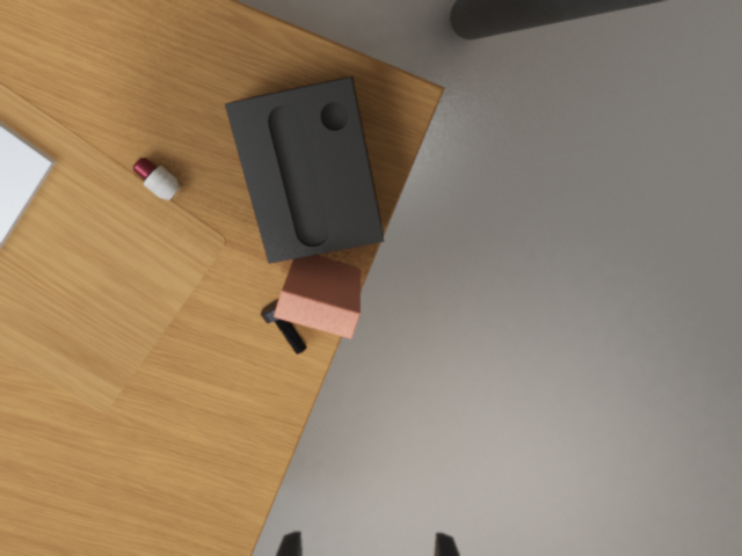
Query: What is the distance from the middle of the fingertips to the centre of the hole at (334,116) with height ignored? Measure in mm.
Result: 69 millimetres.
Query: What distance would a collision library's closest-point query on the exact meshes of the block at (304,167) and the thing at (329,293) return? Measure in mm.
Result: 5 millimetres.
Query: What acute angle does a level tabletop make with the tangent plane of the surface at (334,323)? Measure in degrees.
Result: 0°.
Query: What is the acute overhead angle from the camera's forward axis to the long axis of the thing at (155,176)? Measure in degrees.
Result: 45°.
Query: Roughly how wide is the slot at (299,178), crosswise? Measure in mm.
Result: 24 millimetres.
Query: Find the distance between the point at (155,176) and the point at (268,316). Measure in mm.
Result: 136 millimetres.
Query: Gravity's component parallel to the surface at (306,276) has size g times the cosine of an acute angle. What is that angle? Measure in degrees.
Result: 0°.
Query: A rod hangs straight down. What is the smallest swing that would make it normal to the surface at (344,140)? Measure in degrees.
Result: 0°.
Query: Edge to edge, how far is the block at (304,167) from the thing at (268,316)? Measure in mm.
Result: 42 millimetres.
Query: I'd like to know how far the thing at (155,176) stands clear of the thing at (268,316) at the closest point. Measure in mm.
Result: 112 millimetres.
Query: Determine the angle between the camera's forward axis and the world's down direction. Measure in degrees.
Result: 20°.
